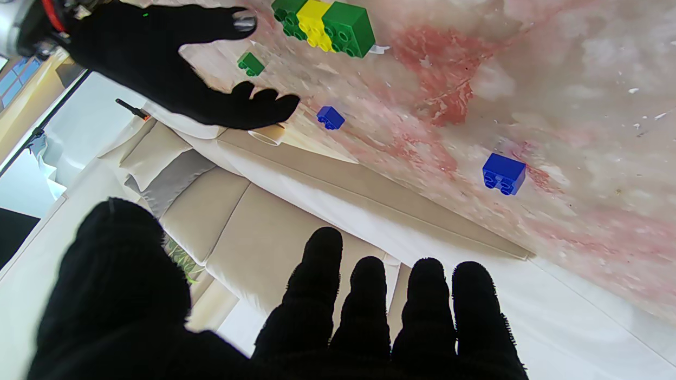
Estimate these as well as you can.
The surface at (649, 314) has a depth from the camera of 14.0 inches.
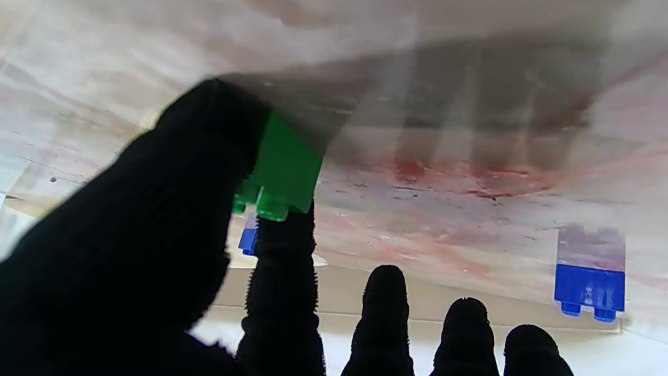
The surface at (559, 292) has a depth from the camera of 7.5 inches.
